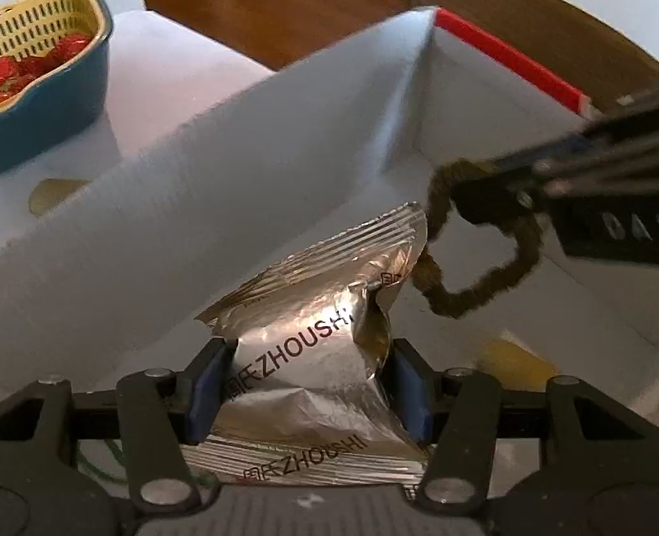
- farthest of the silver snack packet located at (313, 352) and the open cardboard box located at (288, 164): the open cardboard box
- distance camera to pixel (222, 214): 221 mm
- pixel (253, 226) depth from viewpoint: 244 mm
